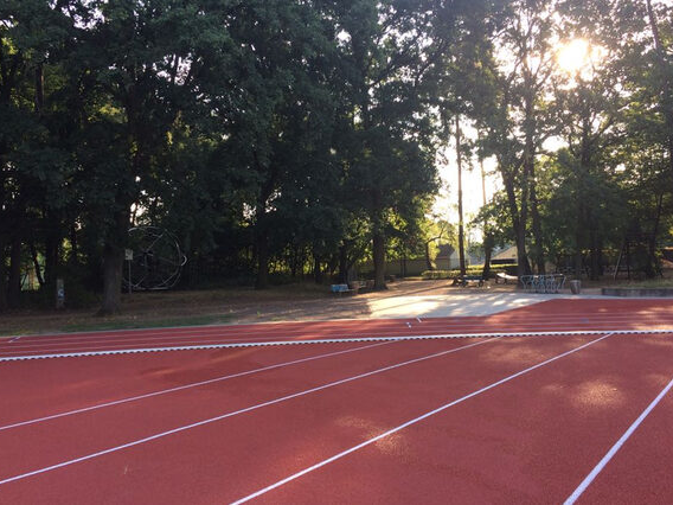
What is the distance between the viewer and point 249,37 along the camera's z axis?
19746 mm

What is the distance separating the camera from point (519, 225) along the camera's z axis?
30860mm

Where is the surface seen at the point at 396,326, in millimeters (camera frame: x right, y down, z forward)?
(1814, 2239, 14708)

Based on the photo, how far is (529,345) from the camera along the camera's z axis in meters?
10.7

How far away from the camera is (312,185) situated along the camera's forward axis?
27166mm

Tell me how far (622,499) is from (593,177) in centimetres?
2885

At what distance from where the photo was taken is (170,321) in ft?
57.9

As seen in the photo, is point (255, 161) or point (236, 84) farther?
point (255, 161)

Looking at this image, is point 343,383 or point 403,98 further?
point 403,98

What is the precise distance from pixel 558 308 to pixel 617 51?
19803 millimetres

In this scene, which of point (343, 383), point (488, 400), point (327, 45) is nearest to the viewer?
point (488, 400)

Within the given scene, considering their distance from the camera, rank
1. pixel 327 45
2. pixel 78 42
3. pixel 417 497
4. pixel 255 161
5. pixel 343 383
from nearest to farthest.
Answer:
pixel 417 497 → pixel 343 383 → pixel 78 42 → pixel 327 45 → pixel 255 161

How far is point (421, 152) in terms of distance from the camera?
2902 centimetres

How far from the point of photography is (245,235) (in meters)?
38.2

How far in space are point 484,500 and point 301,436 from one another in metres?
2.28

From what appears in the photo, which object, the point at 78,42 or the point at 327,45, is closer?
the point at 78,42

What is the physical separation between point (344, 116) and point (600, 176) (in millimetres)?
17614

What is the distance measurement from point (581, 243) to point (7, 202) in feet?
114

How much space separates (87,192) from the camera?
18.2 meters

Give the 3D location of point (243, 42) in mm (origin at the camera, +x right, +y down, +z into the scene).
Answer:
(-3741, -8481, 19801)

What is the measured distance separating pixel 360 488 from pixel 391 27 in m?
30.0

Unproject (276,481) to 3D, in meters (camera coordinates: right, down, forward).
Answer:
(-0.53, 2.04, 4.36)

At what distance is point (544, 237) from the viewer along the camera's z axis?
35.8 m
